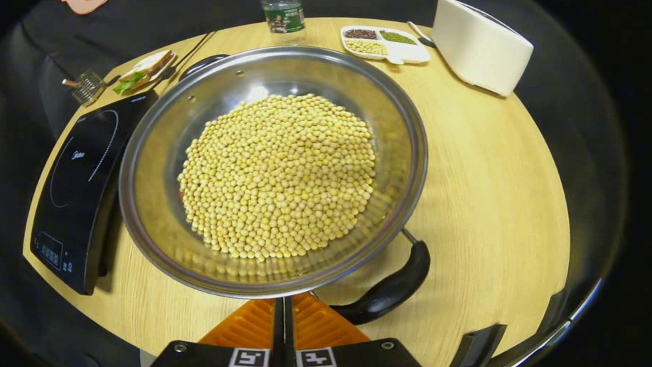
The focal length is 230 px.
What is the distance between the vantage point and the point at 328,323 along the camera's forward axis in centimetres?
8.8

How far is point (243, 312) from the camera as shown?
9.2 cm

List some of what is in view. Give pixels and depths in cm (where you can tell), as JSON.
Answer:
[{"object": "plate", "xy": [155, 77], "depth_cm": 32.9}, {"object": "small wire basket", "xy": [87, 85]}, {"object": "induction cooktop", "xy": [74, 191]}]

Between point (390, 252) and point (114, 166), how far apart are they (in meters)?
0.333

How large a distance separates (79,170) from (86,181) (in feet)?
0.144

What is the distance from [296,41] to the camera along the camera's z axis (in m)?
0.330

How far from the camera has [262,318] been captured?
8.9 cm

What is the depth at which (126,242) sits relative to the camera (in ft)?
0.651

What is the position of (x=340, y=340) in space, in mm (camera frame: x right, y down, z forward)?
(10, 71, 75)

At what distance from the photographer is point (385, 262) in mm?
199

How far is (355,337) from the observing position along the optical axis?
7.7 cm

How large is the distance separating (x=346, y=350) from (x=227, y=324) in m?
0.055

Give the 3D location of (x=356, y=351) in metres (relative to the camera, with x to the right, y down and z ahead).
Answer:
(0.015, 0.065, 0.061)

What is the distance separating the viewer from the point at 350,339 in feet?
0.248
